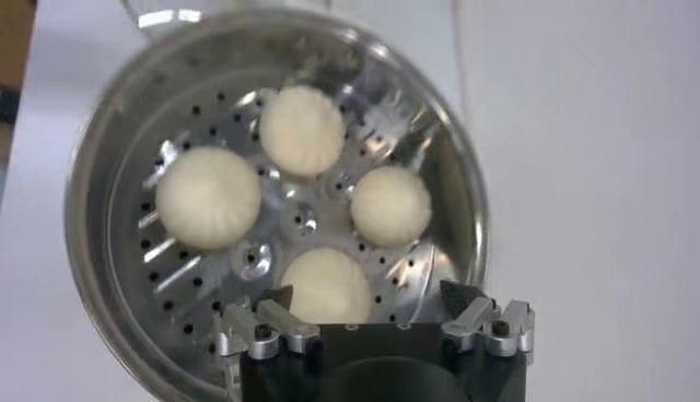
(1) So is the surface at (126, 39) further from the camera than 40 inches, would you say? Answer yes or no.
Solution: no
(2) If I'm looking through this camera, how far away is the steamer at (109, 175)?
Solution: 9.5 inches
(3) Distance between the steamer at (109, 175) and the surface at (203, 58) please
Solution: 4.1 inches
